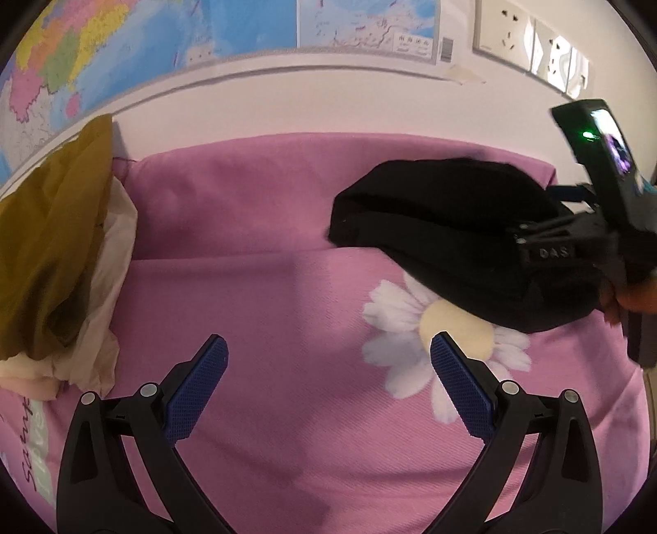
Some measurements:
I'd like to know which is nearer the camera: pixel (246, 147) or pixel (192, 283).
Pixel (192, 283)
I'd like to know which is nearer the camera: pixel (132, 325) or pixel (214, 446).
Pixel (214, 446)
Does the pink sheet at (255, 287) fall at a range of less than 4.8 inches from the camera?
No
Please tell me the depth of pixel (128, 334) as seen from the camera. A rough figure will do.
6 inches
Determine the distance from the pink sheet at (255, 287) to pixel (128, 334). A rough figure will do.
4 inches
